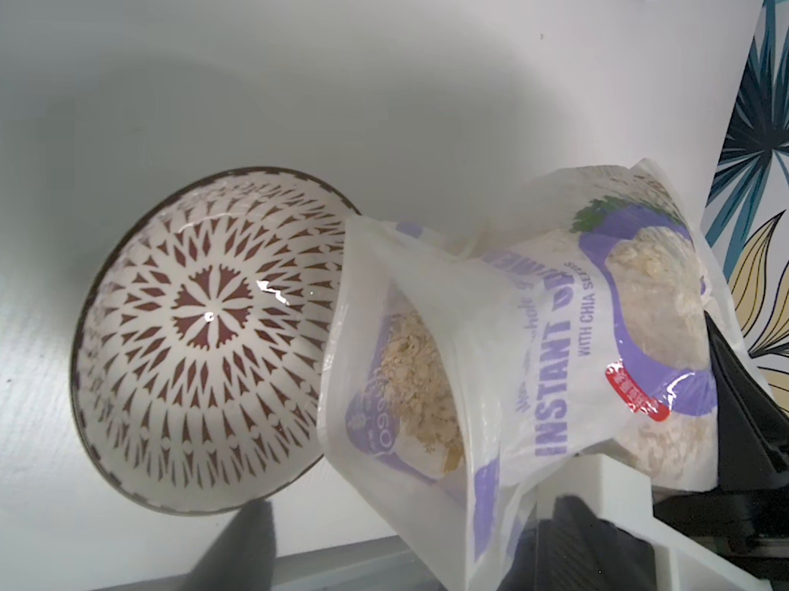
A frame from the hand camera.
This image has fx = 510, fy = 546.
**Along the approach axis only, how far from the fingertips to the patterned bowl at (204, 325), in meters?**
0.106 meters.

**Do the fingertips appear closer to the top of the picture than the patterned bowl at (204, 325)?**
No.

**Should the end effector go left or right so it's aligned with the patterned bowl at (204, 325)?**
Left.

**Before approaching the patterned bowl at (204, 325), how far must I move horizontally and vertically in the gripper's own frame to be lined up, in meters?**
Left by 0.084 meters, down by 0.037 meters.

